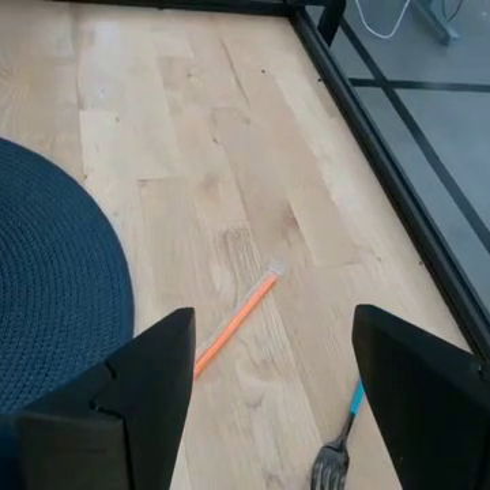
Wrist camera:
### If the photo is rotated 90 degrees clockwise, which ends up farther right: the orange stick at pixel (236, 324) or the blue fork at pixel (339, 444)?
The orange stick.

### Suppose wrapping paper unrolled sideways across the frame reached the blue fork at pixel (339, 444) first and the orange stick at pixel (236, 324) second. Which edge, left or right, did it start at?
Right.

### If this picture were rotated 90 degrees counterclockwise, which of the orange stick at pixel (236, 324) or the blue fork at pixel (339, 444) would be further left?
The orange stick.

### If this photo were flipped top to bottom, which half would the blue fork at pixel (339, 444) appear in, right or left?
Right.

